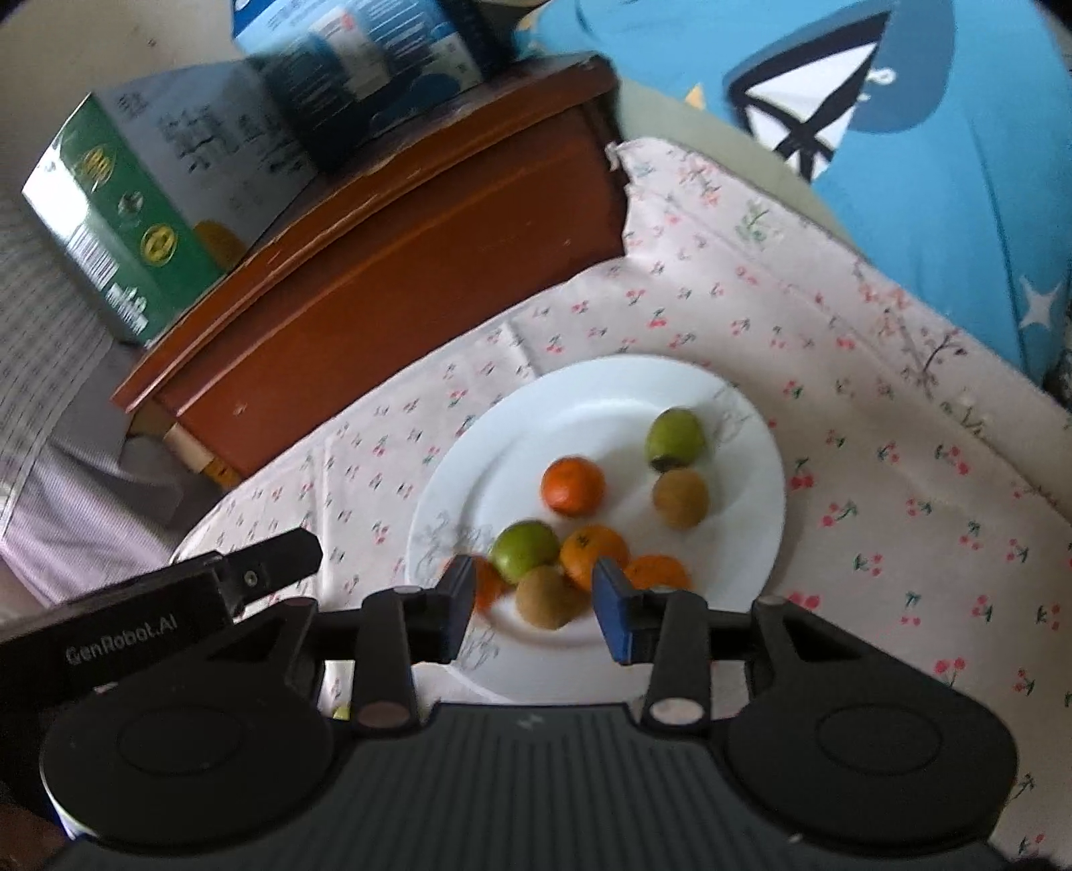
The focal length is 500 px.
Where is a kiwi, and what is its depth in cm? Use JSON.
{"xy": [550, 595], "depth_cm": 21.2}
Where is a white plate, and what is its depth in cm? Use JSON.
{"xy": [750, 429], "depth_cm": 22.9}
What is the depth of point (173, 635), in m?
0.099
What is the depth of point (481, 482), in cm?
30.0
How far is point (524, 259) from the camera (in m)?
0.378
